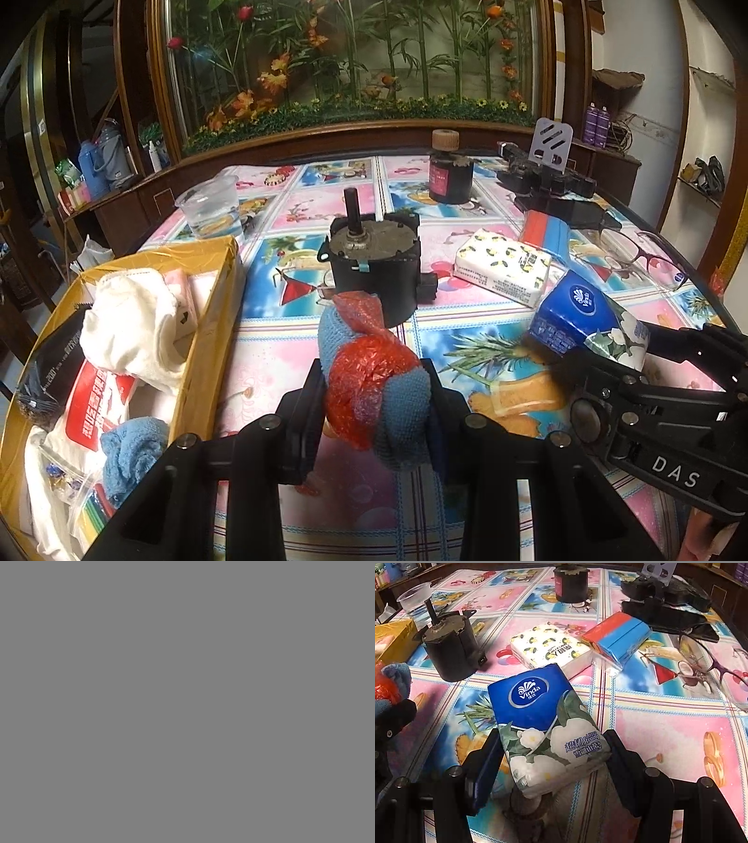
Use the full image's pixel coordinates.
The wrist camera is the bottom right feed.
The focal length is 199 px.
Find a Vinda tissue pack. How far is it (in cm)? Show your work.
Location: (546, 716)
Opposite edges: (503, 746), (586, 709)
Span in pixels = √((586 - 503)² + (746 - 709)²) = 91 px
Actual span ≈ 5.1 cm
Distance from the camera = focal length × actual span / span in pixels = 199 × 5.1 / 91 = 11.2 cm
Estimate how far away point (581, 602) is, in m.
0.32
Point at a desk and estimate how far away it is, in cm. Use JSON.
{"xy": [668, 735], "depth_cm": 14.3}
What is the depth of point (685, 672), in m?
0.19
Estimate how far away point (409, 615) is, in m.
0.30
